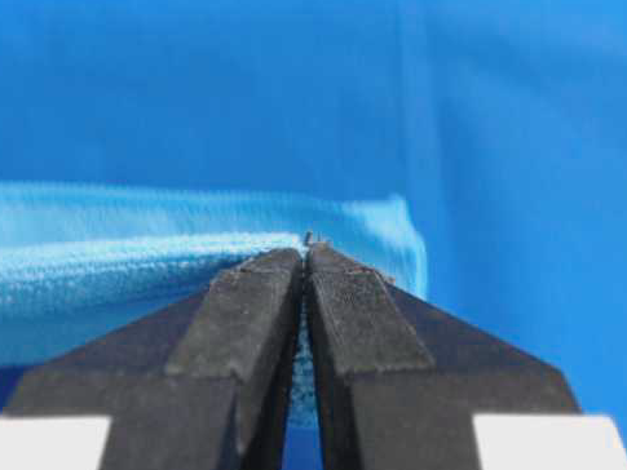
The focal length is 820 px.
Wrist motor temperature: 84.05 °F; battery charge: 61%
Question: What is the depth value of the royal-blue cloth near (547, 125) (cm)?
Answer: The distance between the lens and the royal-blue cloth near (547, 125) is 24.1cm.

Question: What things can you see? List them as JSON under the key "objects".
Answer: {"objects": ["light blue cloth", "darker blue surface", "two dark gripper fingers with white patches"]}

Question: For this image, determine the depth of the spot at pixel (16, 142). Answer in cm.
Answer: Measured from the camera, the spot at pixel (16, 142) is 24.2cm away.

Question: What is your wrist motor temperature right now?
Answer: My wrist motor temperature is 84.05 °F.

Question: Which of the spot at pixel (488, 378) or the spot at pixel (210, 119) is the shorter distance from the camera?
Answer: Measured from the camera, the closer of the spot at pixel (488, 378) and the spot at pixel (210, 119) is the spot at pixel (488, 378).

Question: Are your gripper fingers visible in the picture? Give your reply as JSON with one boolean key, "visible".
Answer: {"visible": true}

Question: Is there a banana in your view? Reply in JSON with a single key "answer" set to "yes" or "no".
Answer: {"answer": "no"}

